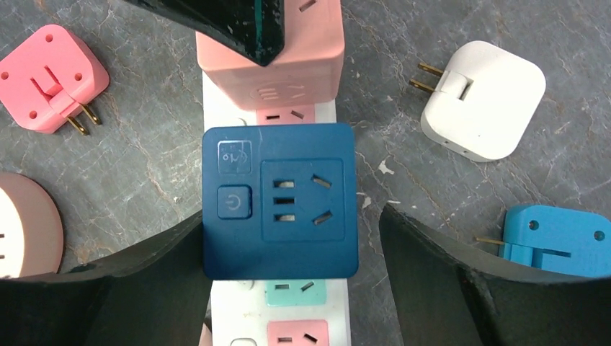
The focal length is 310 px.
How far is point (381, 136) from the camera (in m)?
0.20
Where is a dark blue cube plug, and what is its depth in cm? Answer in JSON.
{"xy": [279, 198], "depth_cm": 11.9}
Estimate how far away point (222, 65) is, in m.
0.12
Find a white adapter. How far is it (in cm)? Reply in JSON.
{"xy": [482, 101], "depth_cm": 18.5}
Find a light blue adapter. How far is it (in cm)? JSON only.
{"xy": [555, 241], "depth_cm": 17.7}
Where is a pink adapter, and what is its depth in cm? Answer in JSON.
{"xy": [52, 78], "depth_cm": 20.8}
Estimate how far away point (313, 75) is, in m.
0.14
